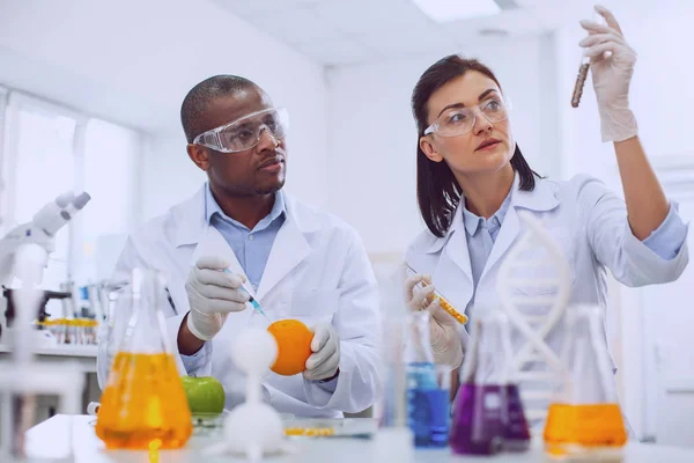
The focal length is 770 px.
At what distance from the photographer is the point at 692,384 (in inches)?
196

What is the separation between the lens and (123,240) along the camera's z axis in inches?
183

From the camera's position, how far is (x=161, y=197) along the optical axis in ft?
16.0

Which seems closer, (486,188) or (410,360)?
(410,360)

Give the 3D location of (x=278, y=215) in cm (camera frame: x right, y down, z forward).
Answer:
(-19, -4, 207)

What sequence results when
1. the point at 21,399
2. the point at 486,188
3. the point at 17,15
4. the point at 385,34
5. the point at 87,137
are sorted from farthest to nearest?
the point at 385,34 → the point at 87,137 → the point at 17,15 → the point at 486,188 → the point at 21,399

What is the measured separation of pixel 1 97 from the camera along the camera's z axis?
3920mm

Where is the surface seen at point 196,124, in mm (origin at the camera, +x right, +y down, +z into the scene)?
(-452, -320, 2291)

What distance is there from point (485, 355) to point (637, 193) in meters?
0.61

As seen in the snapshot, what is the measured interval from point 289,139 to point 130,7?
169 centimetres

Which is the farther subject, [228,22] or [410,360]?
[228,22]

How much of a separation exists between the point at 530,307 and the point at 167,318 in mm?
922

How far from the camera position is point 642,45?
5145 mm

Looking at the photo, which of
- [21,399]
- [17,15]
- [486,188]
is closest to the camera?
[21,399]

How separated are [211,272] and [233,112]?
0.82 m

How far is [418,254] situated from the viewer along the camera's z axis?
193cm

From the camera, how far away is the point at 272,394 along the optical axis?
1.65m

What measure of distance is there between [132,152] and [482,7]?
7.97 feet

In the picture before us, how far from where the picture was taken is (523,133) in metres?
5.45

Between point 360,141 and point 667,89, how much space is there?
2.25 meters

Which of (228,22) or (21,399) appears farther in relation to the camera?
(228,22)

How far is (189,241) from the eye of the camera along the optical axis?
1977mm

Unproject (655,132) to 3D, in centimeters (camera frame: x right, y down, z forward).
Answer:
(203, -65, 505)
